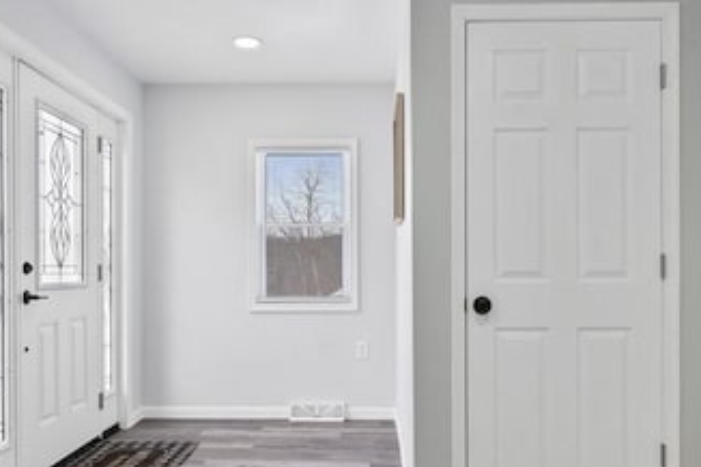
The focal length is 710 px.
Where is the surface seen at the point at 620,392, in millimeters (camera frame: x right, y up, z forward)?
(1061, -628, 2747)

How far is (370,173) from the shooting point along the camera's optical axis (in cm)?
493

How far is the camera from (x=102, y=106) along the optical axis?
430 cm

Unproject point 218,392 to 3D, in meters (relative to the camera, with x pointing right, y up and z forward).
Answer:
(-0.93, -1.12, 4.91)

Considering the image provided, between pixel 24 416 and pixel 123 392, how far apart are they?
124 centimetres

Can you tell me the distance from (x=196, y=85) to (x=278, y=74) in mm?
649

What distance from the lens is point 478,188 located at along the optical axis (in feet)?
9.16

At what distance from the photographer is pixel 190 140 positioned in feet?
16.5

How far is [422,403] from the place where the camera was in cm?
276

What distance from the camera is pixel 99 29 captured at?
3.90 metres

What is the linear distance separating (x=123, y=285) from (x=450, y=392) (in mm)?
2671

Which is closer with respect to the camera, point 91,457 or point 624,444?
point 624,444

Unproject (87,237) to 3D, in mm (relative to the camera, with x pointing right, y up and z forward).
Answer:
(-1544, -31, 4153)

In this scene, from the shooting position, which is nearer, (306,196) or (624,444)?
(624,444)

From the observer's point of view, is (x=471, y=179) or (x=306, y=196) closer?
(x=471, y=179)

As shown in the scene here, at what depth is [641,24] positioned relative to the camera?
111 inches

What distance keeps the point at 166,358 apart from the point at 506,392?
291 centimetres

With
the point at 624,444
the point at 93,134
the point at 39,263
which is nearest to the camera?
the point at 624,444

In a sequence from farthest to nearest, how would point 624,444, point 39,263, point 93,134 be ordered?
point 93,134
point 39,263
point 624,444

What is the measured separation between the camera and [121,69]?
4.58 m

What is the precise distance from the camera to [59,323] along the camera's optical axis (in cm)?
377

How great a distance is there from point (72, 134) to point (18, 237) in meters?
0.88

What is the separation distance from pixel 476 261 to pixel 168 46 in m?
2.40
